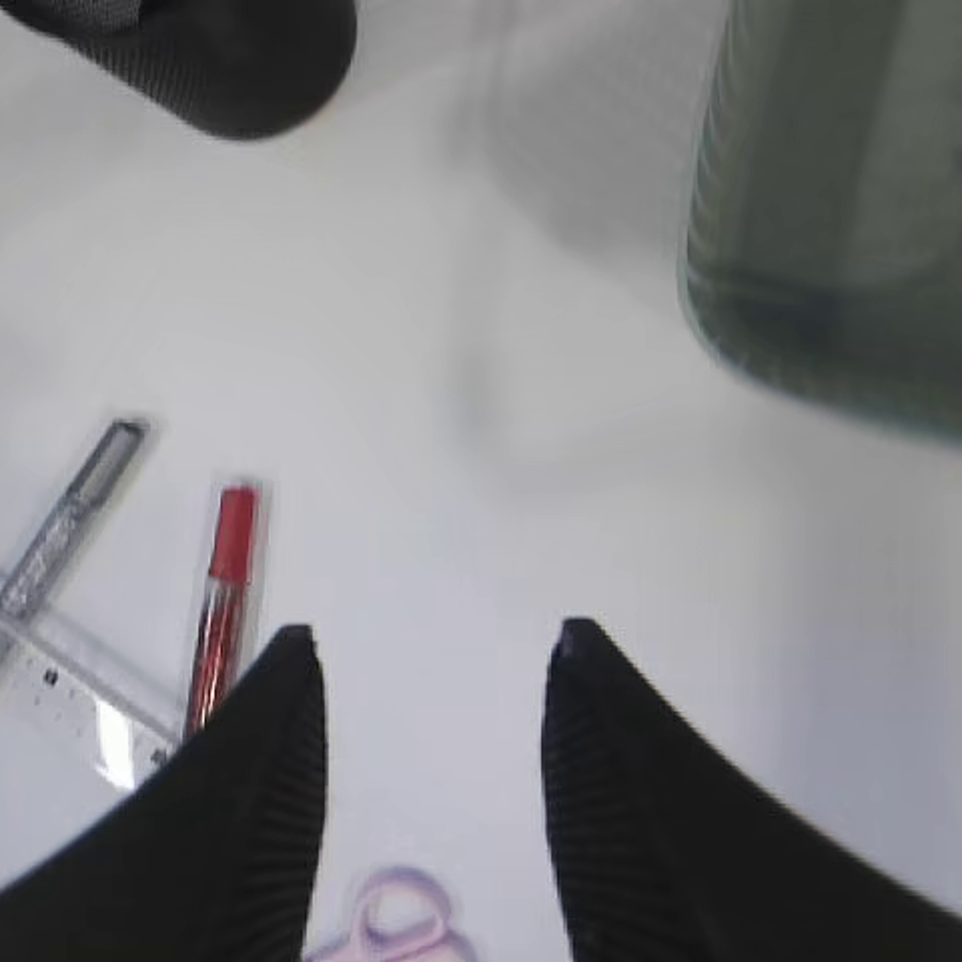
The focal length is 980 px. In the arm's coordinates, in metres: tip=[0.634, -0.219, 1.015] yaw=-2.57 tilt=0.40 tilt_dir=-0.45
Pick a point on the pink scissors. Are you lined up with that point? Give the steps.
Pink scissors: at (393, 920)
Spot straight below the gripper: (554, 463)
Error right in the image ≈ -0.054 m
Error up in the image ≈ -0.162 m
Image right, in the arm's axes = (cos(yaw), sin(yaw)) = (cos(-2.57), sin(-2.57)) = (-0.841, -0.541)
Image up, in the arm's axes = (-sin(yaw), cos(yaw)) = (0.541, -0.841)
Move = error right × image right + error up × image up = -0.054 × (-0.841, -0.541) + (-0.162) × (0.541, -0.841) = (-0.042, 0.165) m
New position = tip + move = (0.634, -0.219) + (-0.042, 0.165) = (0.592, -0.054) m
Distance to move = √((-0.042)² + 0.165²) = 0.170 m
Lined up (within 0.02 m)? 0.170 ≥ 0.02, so no
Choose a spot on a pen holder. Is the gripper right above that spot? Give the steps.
Pen holder: at (191, 53)
Spot straight below the gripper: (554, 463)
Error right in the image ≈ -0.101 m
Error up in the image ≈ 0.123 m
Image right, in the arm's axes = (cos(yaw), sin(yaw)) = (cos(-2.57), sin(-2.57)) = (-0.841, -0.541)
Image up, in the arm's axes = (-sin(yaw), cos(yaw)) = (0.541, -0.841)
Move = error right × image right + error up × image up = -0.101 × (-0.841, -0.541) + 0.123 × (0.541, -0.841) = (0.151, -0.049) m
New position = tip + move = (0.634, -0.219) + (0.151, -0.049) = (0.785, -0.268) m
Distance to move = √(0.151² + (-0.049)²) = 0.159 m
Lined up (within 0.02 m)? 0.159 ≥ 0.02, so no
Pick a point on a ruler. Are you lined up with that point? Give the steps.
Ruler: at (51, 672)
Spot straight below the gripper: (554, 463)
Error right in the image ≈ -0.188 m
Error up in the image ≈ -0.082 m
Image right, in the arm's axes = (cos(yaw), sin(yaw)) = (cos(-2.57), sin(-2.57)) = (-0.841, -0.541)
Image up, in the arm's axes = (-sin(yaw), cos(yaw)) = (0.541, -0.841)
Move = error right × image right + error up × image up = -0.188 × (-0.841, -0.541) + (-0.082) × (0.541, -0.841) = (0.114, 0.171) m
New position = tip + move = (0.634, -0.219) + (0.114, 0.171) = (0.748, -0.048) m
Distance to move = √(0.114² + 0.171²) = 0.206 m
Lined up (within 0.02 m)? 0.206 ≥ 0.02, so no
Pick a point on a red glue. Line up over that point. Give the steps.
Red glue: at (221, 604)
Spot straight below the gripper: (554, 463)
Error right in the image ≈ -0.118 m
Error up in the image ≈ -0.052 m
Image right, in the arm's axes = (cos(yaw), sin(yaw)) = (cos(-2.57), sin(-2.57)) = (-0.841, -0.541)
Image up, in the arm's axes = (-sin(yaw), cos(yaw)) = (0.541, -0.841)
Move = error right × image right + error up × image up = -0.118 × (-0.841, -0.541) + (-0.052) × (0.541, -0.841) = (0.071, 0.108) m
New position = tip + move = (0.634, -0.219) + (0.071, 0.108) = (0.705, -0.111) m
Distance to move = √(0.071² + 0.108²) = 0.129 m
Lined up already (within 0.02 m)? 0.129 ≥ 0.02, so no
